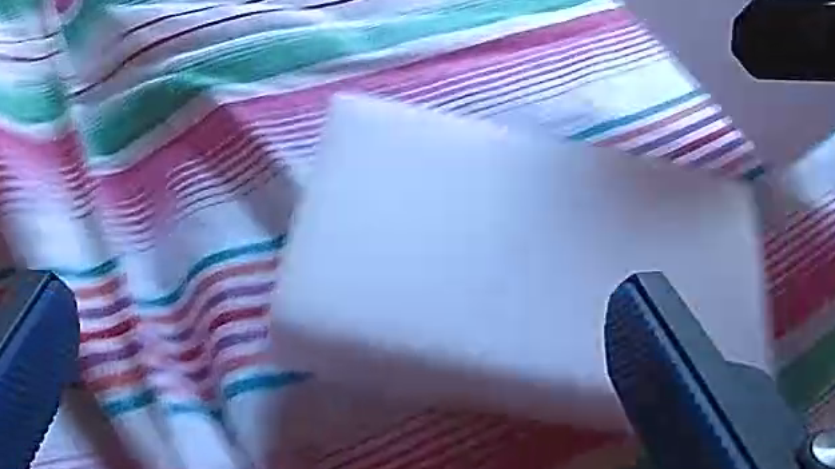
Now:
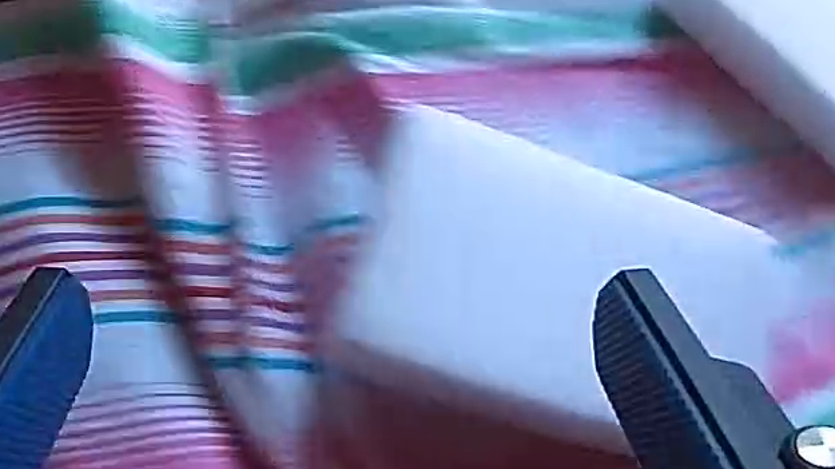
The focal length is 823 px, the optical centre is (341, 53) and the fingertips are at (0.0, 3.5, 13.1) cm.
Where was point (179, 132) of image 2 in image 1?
[43, 193]
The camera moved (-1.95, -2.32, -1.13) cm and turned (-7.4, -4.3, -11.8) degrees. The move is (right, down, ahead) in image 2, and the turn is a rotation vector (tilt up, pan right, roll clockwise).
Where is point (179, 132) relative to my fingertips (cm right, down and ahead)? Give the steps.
Match in image 1: (43, 193)
Lens distortion: large, but it mostly cancels out here
Corrected for the turn = (43, 193) rotated by (7.4, 4.3, 11.8) degrees = (102, 29)
Parallax in y = 29 - 132 = -103 px
Pixels from centre = 29 - 53 = -24 px
Depth = (focal length * move down - pixels from centre * move ahead) / parallax = (823 * (-2.32) - (-24) * (-1.13)) / (-103) = (-1909.36 - 27.12) / (-103) = -1936.48 / (-103) = 18.8 cm
Right of the camera = (x - centre x) * depth / focal length = (179 - 341) * 18.8 / 823 = -3.7 cm
Down from the camera = (y - centre y) * depth / focal length = (132 - 53) * 18.8 / 823 = 1.8 cm
Offset = (right, down, depth) - fingertips = (-3.7, 1.8, 18.8) - (0.0, 3.5, 13.1) = (-3.7, -1.7, 5.7) cm
Is that point where the fingertips would close? no
